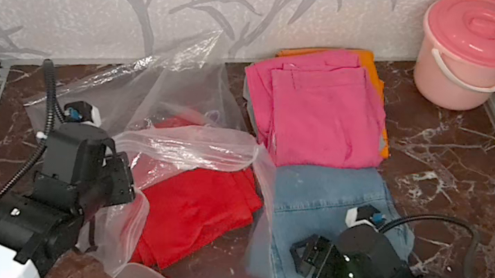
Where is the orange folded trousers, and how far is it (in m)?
(372, 73), 1.152 m
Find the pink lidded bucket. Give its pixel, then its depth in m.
(453, 70), 1.023 m
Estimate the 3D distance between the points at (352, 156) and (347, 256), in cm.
34.8
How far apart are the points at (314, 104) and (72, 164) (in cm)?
60.3
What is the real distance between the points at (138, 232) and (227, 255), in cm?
25.6
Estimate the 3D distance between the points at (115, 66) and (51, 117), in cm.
67.2
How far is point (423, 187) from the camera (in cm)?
101.6
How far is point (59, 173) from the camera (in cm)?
55.8
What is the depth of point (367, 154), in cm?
99.4
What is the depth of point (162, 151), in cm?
75.6
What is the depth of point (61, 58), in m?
1.269
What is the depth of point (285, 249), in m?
0.877
